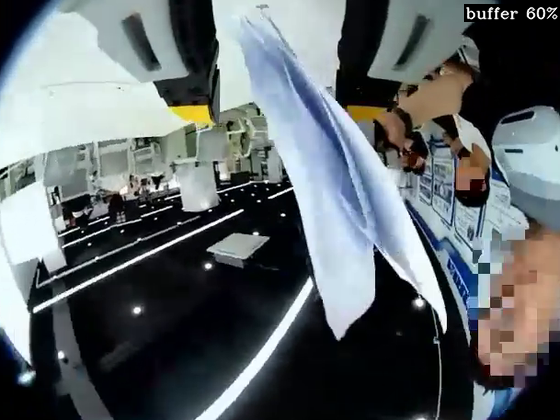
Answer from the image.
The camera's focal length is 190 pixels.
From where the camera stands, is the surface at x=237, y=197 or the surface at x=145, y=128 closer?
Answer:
The surface at x=145, y=128
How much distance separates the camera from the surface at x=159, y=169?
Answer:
Approximately 9.9 feet
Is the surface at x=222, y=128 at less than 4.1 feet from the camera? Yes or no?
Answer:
No
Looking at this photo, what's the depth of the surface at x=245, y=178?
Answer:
Approximately 16.9 feet
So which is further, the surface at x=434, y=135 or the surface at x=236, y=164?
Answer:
The surface at x=236, y=164
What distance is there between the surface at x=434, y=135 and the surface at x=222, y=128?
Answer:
Approximately 10.8 feet
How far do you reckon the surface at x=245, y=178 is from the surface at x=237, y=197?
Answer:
Approximately 2.0 feet
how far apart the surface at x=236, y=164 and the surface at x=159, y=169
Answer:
Approximately 7.5 feet
